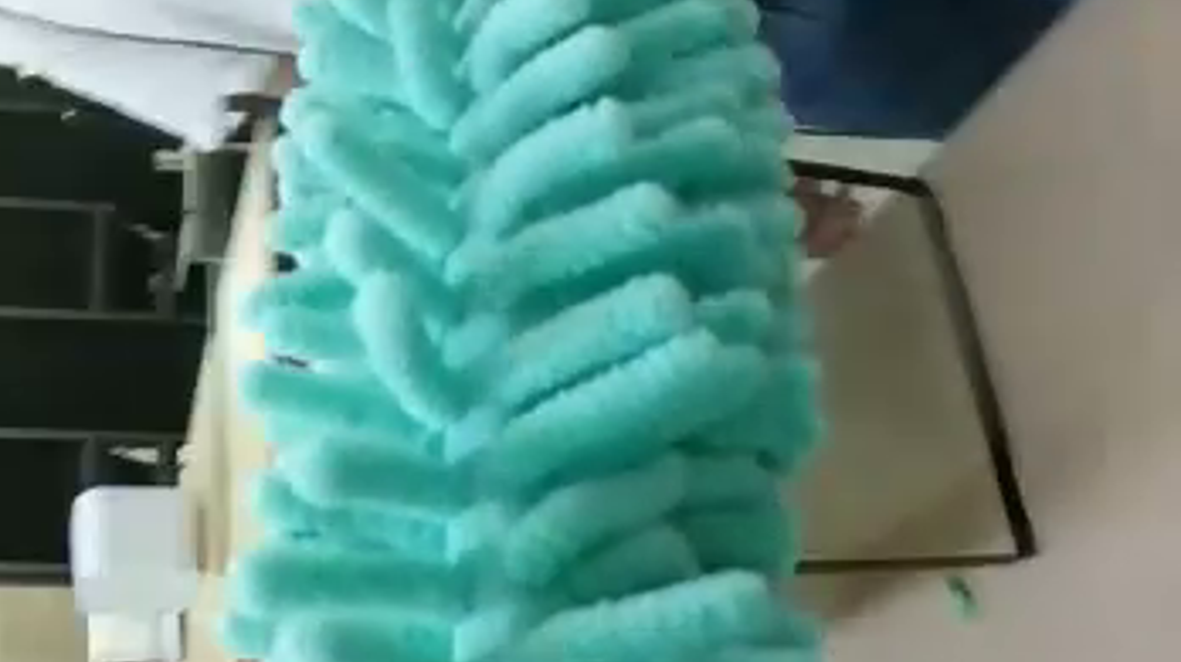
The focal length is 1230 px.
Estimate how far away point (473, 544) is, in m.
0.12
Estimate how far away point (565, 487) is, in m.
0.12
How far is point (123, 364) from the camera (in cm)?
594.0
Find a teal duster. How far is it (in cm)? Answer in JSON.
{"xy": [531, 449], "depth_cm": 11.8}
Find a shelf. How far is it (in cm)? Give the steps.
Position in the image: (911, 415)
Edges: (902, 177), (918, 567)
Size in pixels = sqrt((918 - 902)**2 + (567 - 177)**2) = 390 px
Physical size ~ 20.6 cm
Distance = focal length * physical size / size in pixels = 1230 * 20.6 / 390 = 65.0 cm
